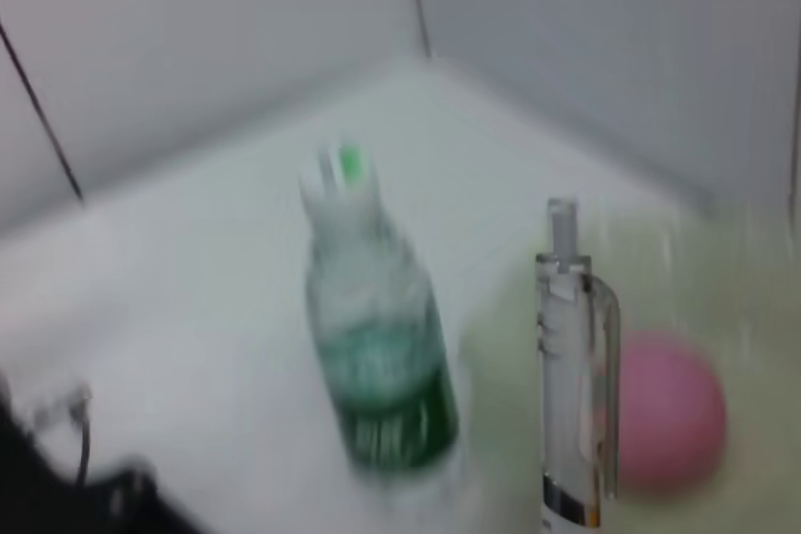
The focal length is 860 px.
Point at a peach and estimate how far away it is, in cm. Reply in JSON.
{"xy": [666, 410], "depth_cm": 37.8}
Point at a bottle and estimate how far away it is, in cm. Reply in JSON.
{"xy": [383, 359], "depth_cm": 37.0}
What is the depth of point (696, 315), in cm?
47.0
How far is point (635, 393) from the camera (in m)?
0.385
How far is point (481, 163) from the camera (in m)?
0.665
